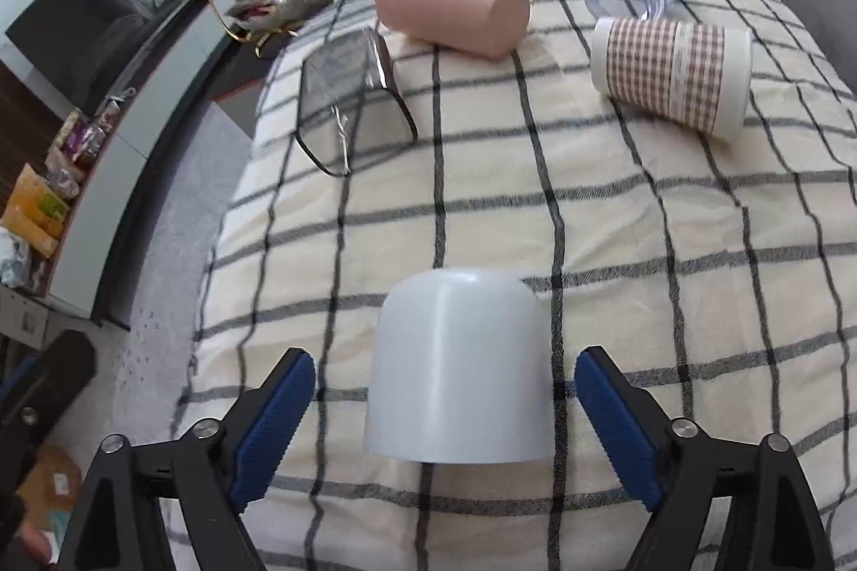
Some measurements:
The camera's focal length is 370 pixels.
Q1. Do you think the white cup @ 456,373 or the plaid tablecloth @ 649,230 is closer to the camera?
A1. The white cup.

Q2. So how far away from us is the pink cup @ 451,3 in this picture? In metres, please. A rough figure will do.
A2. 0.21 metres.

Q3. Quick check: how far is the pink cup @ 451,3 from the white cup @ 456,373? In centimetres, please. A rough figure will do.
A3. 23 centimetres.

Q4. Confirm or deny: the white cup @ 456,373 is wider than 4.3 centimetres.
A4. Yes.

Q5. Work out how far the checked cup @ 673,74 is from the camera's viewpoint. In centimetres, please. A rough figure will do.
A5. 15 centimetres.

